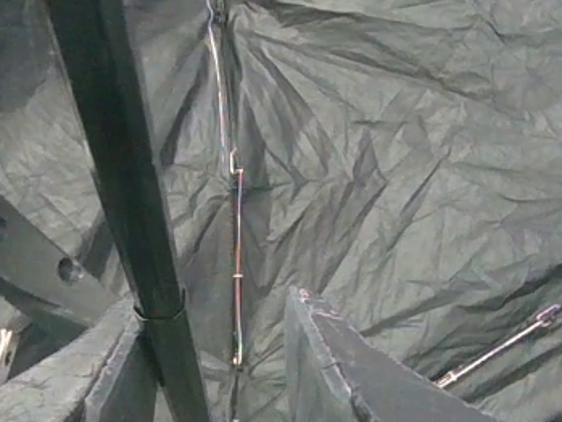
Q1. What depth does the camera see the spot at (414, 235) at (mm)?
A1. About 485 mm.

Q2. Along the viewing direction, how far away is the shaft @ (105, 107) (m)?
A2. About 0.074 m.

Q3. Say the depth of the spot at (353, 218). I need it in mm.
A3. About 496 mm.

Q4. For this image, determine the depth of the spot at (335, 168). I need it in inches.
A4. About 19.4 in.

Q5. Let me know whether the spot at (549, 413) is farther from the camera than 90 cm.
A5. No.

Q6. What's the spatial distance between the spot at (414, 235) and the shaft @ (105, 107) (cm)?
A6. About 42.6 cm.

